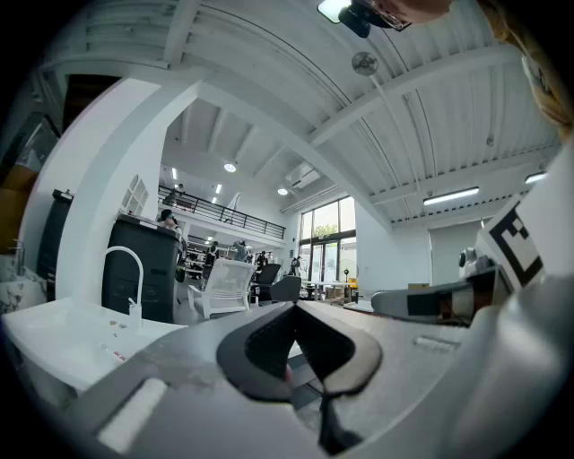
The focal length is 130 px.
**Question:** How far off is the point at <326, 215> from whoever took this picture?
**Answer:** about 599 cm

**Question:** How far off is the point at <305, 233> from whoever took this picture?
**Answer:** about 667 cm

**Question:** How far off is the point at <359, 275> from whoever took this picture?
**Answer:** about 414 cm

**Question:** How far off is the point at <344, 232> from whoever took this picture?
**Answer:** about 508 cm

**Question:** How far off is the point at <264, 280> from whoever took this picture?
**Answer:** about 204 cm

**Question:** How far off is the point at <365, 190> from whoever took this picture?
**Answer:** about 241 cm

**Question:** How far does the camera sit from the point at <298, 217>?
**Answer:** about 707 cm

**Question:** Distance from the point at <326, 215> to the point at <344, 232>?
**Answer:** about 128 cm

